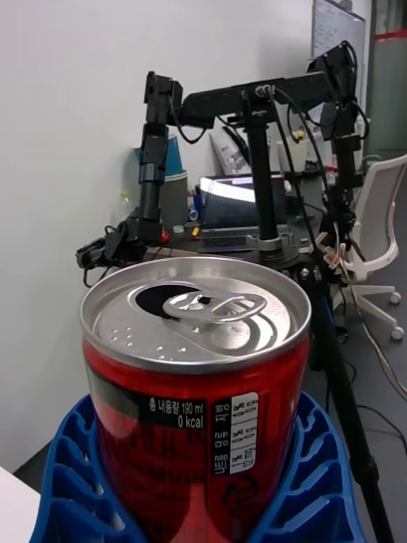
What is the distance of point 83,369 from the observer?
5.394 feet

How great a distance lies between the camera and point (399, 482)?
4.423ft

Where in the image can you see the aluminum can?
(196, 394)

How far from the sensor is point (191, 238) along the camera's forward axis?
1645 millimetres

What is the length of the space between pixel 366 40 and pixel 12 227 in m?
6.010

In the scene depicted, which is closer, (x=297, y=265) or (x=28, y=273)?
(x=297, y=265)

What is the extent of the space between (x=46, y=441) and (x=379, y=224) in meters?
1.889

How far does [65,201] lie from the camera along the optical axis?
4.775 feet

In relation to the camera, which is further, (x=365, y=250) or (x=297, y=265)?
(x=365, y=250)

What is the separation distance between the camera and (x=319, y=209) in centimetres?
181.1

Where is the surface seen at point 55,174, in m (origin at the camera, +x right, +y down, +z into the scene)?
(-0.542, -0.353, 1.406)

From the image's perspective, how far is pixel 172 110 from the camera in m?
0.579

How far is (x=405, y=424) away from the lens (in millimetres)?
1573

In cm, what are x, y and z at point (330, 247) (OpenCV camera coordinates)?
(20.3, -3.8, 62.6)

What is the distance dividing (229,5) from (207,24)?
305 mm

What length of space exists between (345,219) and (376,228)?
153.6cm

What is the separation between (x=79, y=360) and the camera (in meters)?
1.616

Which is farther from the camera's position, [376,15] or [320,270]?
[376,15]
